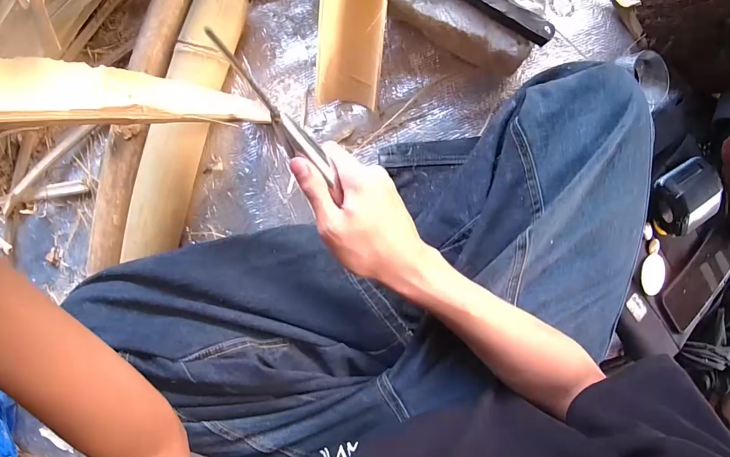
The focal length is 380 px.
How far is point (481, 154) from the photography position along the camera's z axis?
0.376 m

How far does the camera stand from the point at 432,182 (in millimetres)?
476

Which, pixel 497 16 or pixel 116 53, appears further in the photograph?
pixel 116 53

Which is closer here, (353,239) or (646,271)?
(353,239)

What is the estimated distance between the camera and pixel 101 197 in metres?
0.435

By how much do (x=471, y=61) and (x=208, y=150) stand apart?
37.0 cm

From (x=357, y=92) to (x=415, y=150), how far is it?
10.6 centimetres

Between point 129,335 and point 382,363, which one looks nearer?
point 129,335

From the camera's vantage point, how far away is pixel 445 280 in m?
0.325

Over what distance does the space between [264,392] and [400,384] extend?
136 mm

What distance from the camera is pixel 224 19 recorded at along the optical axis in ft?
1.317

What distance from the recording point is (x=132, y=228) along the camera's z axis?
16.97 inches

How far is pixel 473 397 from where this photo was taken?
35.2cm

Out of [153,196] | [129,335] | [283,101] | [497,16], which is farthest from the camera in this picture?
[283,101]

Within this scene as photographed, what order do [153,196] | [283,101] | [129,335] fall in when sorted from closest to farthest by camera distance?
[129,335], [153,196], [283,101]

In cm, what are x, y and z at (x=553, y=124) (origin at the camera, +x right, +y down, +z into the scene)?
(18.9, -10.0, 33.5)

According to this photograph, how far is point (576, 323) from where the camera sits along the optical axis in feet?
1.180

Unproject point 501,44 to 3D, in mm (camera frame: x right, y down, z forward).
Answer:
(158, -204, 375)

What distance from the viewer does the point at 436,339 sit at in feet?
1.220

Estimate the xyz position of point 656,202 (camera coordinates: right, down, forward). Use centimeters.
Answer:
(40.7, -3.1, 41.6)

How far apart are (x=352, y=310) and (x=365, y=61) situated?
29.6 cm

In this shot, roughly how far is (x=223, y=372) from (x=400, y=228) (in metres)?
0.200

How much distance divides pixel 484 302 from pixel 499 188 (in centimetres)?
11.2
